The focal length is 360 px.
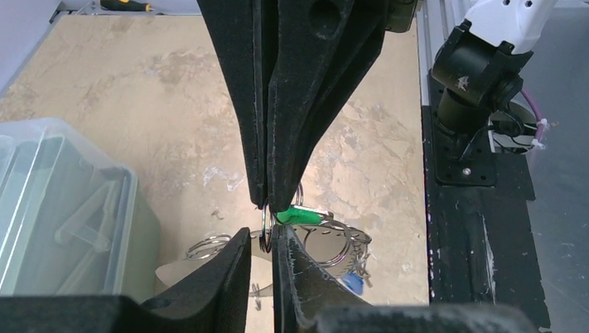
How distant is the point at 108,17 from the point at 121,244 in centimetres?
57.8

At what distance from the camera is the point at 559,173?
0.442 metres

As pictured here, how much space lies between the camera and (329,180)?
46.9 cm

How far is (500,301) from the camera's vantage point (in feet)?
1.216

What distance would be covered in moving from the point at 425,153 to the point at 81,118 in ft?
1.744

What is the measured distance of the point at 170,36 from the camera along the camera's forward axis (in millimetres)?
659

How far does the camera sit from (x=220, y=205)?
0.461 meters

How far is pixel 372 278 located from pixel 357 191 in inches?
4.36

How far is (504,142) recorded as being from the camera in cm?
47.3

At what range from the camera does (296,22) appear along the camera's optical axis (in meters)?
0.085

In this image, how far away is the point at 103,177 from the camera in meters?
0.333

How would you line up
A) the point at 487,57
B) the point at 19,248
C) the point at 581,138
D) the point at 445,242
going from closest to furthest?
the point at 19,248 < the point at 487,57 < the point at 445,242 < the point at 581,138

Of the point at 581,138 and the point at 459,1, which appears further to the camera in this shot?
the point at 459,1

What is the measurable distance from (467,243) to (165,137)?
43.1 centimetres

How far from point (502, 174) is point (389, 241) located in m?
0.169

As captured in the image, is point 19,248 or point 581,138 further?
point 581,138

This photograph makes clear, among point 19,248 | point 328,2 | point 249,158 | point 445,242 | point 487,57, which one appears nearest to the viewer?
point 328,2

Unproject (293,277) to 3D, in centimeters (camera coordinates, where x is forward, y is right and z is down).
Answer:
(9.1, 0.0, 2.8)

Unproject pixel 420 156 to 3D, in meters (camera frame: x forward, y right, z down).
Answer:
(0.479, 0.168, -0.014)

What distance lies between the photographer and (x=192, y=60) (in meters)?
0.617

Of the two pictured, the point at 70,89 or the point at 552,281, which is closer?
the point at 552,281

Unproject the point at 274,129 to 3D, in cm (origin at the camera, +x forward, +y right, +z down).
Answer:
(11.0, -0.6, -1.1)

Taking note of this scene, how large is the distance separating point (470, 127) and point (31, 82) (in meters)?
0.723
